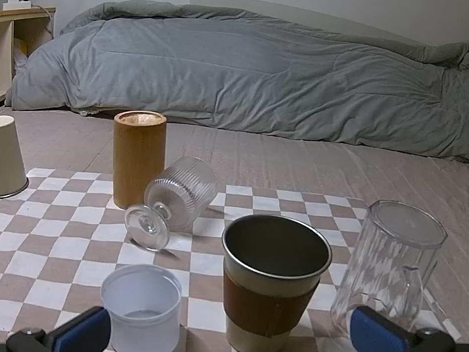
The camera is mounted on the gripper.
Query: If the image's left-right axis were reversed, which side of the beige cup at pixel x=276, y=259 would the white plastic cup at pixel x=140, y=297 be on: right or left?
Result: right
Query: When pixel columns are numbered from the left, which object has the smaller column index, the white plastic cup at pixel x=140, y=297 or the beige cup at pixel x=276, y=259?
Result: the white plastic cup
